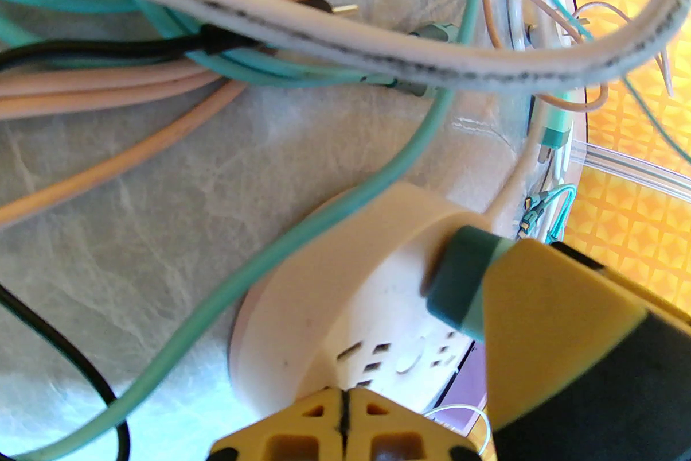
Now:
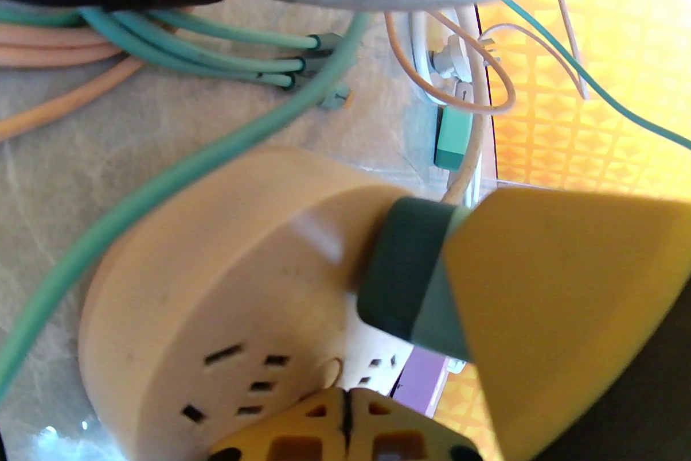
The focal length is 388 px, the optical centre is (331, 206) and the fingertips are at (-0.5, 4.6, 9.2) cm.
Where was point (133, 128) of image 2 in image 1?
[242, 142]
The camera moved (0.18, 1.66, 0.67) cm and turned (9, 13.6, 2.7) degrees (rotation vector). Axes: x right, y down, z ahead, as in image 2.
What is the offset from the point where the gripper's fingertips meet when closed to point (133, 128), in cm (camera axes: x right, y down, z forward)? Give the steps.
Same point in image 1: (242, 142)
Lens distortion: too large to triangulate
Depth ≈ 7.3 cm
Right of the camera ≈ -4.2 cm
Down from the camera ≈ -1.7 cm
Offset = (right, down, depth) − fingertips = (-4.2, -1.7, 7.3) − (-0.5, 4.6, 9.2) = (-3.7, -6.3, -1.9) cm
Is that point where the fingertips would close? no
